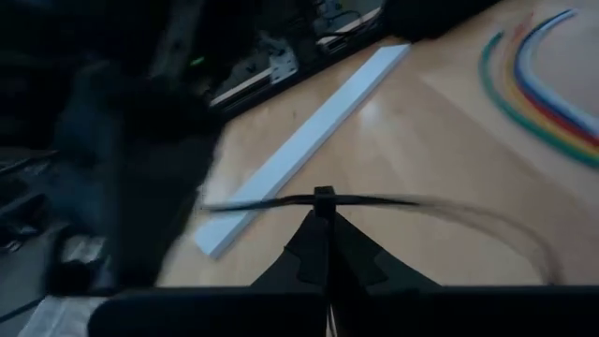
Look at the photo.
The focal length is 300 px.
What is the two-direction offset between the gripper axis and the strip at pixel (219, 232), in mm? left by 99mm, then down by 117mm
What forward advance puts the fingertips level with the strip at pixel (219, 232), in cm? 18.4cm
